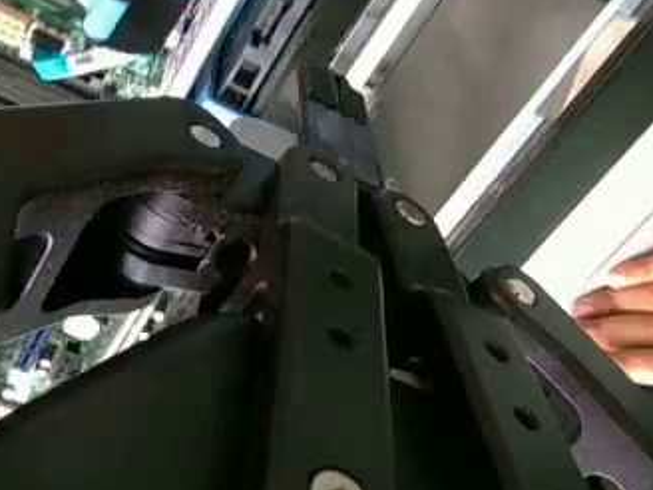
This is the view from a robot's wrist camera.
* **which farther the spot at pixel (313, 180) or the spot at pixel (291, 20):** The spot at pixel (291, 20).
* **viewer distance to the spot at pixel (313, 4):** 19 centimeters.
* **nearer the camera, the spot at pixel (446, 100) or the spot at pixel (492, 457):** The spot at pixel (492, 457).
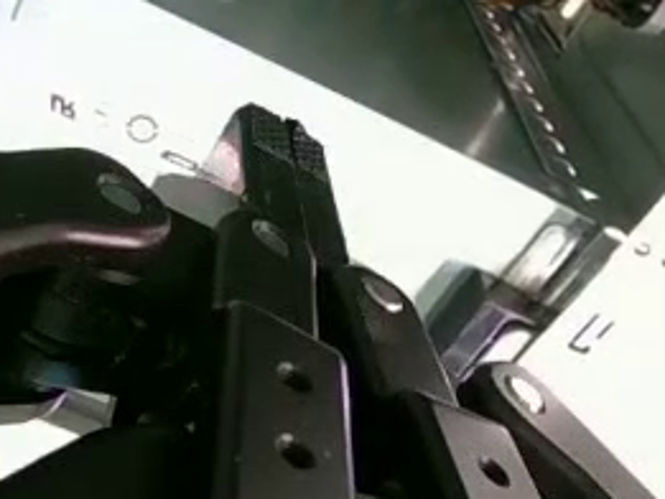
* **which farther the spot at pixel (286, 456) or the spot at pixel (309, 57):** The spot at pixel (309, 57).
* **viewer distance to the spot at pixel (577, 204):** 23 centimeters.
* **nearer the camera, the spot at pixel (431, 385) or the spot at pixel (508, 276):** The spot at pixel (431, 385).
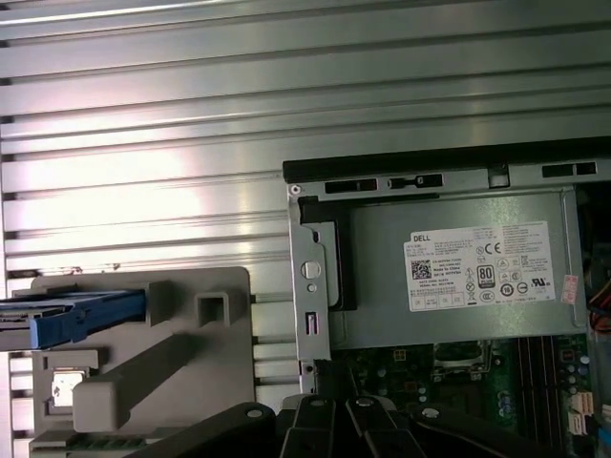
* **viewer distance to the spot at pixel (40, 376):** 36 centimeters.
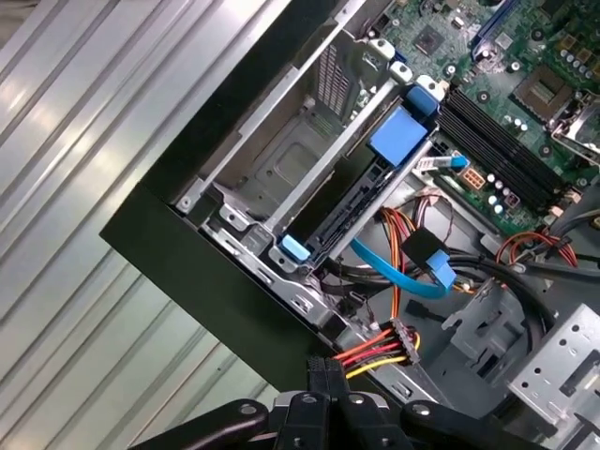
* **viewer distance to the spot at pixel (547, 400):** 20 centimeters.
